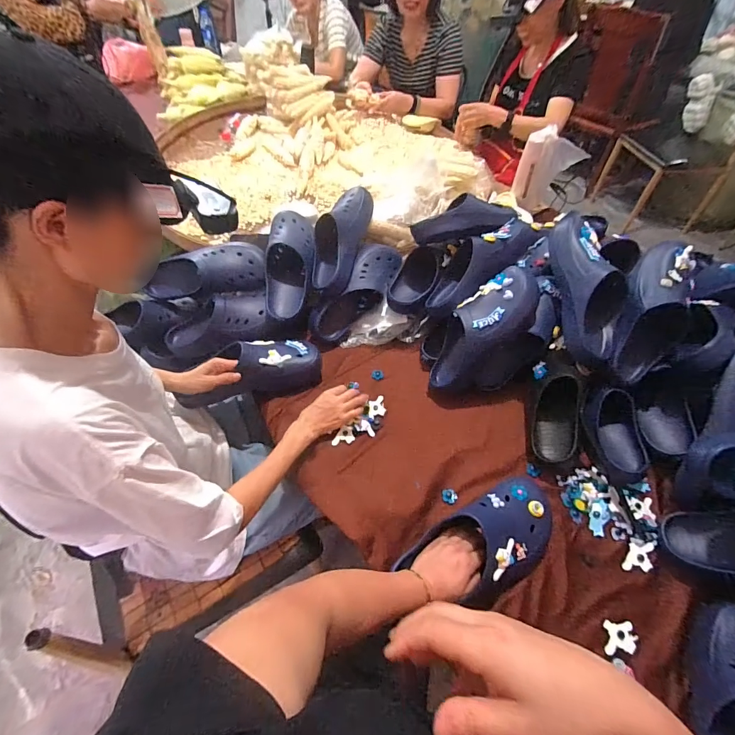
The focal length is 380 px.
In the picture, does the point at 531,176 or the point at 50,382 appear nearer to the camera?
the point at 50,382

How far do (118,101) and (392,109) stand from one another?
147.1 cm

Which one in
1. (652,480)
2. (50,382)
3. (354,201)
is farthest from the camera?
(354,201)

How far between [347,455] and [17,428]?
0.484 meters

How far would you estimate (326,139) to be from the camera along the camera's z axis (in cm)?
140.0

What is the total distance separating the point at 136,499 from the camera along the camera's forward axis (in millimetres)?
460

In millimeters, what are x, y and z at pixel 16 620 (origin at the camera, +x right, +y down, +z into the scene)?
(-1012, 728, 1097)

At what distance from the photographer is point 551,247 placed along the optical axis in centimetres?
77.4

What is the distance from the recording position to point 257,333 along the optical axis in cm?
86.8

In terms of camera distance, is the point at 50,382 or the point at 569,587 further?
the point at 569,587

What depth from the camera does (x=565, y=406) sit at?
2.295 feet

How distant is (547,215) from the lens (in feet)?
4.154

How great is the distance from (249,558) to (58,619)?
2.634 feet

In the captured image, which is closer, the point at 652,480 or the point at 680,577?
the point at 680,577

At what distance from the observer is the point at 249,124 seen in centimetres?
152.0

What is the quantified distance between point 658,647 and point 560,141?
120.0 centimetres

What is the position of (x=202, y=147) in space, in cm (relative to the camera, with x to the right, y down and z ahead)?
(-64.7, -86.2, 147.7)

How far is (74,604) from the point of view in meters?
1.128

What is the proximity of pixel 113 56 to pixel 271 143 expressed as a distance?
1324 mm

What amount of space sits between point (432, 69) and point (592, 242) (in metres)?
1.431

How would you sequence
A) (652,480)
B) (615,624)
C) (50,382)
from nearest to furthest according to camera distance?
(50,382)
(615,624)
(652,480)

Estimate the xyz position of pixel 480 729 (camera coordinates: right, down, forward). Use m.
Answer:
(0.069, 0.221, 0.234)

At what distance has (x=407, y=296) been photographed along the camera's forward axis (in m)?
0.860
